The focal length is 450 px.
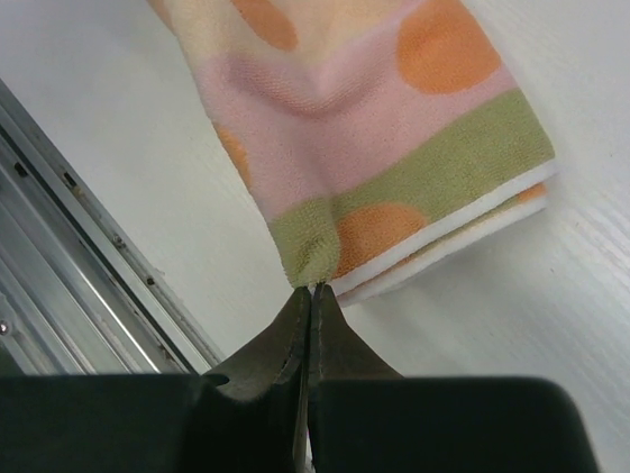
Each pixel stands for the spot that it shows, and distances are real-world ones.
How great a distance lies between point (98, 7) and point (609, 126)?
283mm

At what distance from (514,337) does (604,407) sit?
0.146 ft

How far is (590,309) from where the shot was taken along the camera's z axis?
0.180 m

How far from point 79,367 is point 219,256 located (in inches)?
4.89

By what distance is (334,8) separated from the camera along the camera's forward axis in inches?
7.73

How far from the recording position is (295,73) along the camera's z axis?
0.604ft

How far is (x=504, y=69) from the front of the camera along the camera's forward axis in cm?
17.2

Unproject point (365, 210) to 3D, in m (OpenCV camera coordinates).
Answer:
(0.020, -0.010, 0.177)

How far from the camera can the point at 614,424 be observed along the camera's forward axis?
0.585 ft

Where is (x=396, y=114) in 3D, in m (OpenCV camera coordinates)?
(0.034, -0.050, 0.181)

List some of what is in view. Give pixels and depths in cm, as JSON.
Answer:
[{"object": "metal rail", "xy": [47, 191], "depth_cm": 28.5}]

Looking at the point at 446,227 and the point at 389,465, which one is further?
the point at 446,227

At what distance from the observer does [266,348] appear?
9.1 cm

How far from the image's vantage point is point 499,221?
167 millimetres

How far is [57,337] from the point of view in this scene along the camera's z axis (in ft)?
0.930

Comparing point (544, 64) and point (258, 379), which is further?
point (544, 64)

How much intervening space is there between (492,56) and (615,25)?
5.3 centimetres

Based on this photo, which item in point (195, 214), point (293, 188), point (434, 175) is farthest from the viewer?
point (195, 214)
